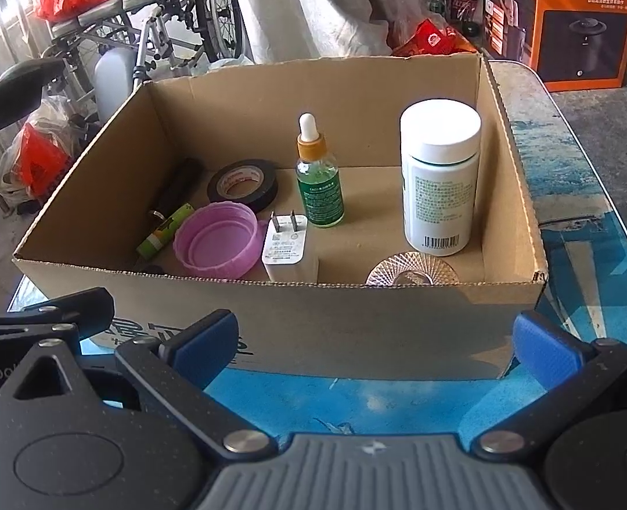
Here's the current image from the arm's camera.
pixel (x=204, y=114) further than 20 inches from cam -> No
Which is the more faraway one, pixel (x=479, y=371) or pixel (x=334, y=5)? -> Pixel (x=334, y=5)
Depth ordering question: pixel (x=507, y=11) in front of pixel (x=377, y=202) relative to the camera? -> No
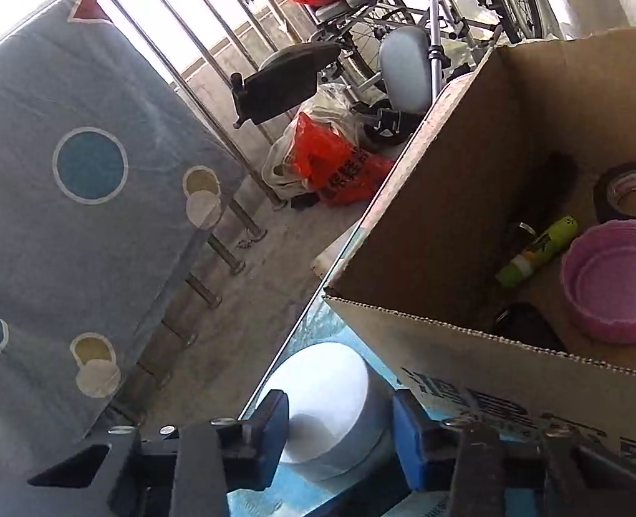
pixel (x=508, y=385) further than 4.1 inches from cam -> Yes
Depth ordering question: pixel (x=175, y=86) in front of pixel (x=91, y=62) relative to the camera? -> No
